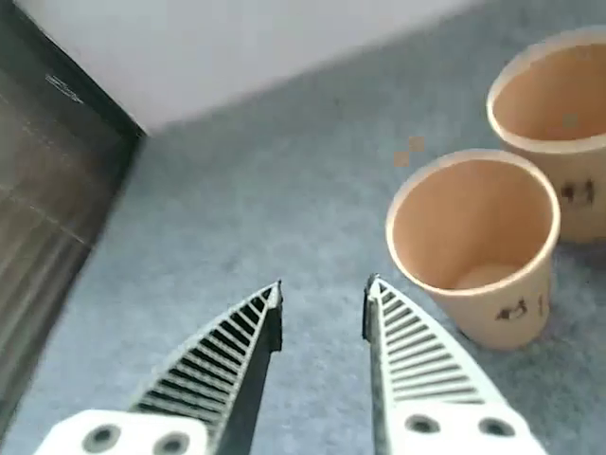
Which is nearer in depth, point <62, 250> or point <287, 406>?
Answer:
Point <287, 406>
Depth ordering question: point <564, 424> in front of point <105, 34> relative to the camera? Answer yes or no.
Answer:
Yes
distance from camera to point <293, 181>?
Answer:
Roughly 38.4 cm
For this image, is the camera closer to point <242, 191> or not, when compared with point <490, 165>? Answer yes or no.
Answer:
No
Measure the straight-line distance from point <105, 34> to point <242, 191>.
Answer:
Roughly 29.2 cm
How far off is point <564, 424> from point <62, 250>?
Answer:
Roughly 56.7 cm
